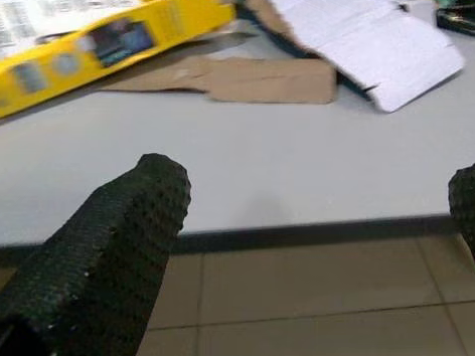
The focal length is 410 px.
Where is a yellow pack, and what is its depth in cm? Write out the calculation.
Position in the image: (127, 37)
Endpoints: (86, 27), (106, 74)
Size in the image = √((106 − 86)² + (74 − 27)²) = 51 px
Real size ≈ 2.9 cm
Depth = focal length × real size ÷ size in the image = 410 × 2.9 ÷ 51 = 23.3 cm
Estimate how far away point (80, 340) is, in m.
0.056
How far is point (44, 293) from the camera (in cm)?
5.5
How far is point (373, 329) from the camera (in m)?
0.834
